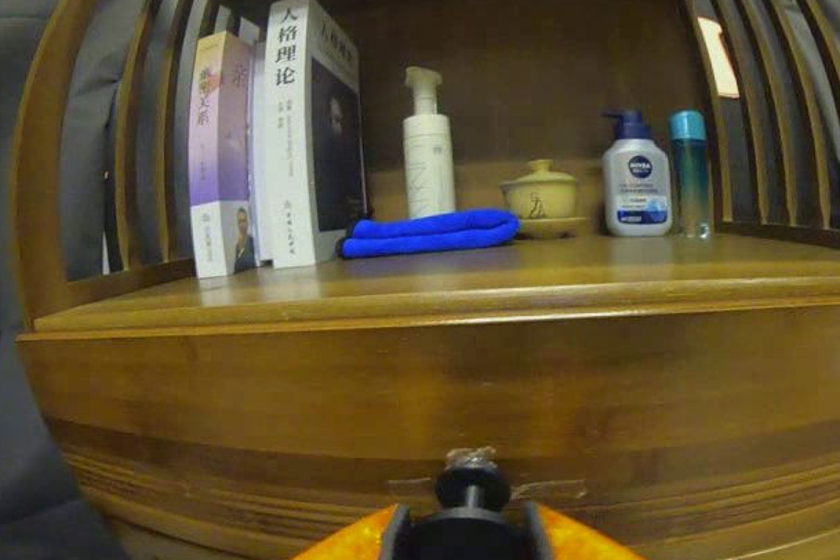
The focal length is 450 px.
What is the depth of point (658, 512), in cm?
16.1
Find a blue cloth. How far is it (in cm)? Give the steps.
Position in the image: (468, 229)
Opposite edges: (345, 239), (517, 225)
Size in pixels = sqrt((517 - 345)^2 + (239 - 225)^2) = 173 px
Real size ≈ 13.0 cm
Distance = focal length * real size / size in pixels = 450 * 13.0 / 173 = 33.8 cm
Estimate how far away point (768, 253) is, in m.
0.232
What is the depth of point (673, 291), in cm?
14.7
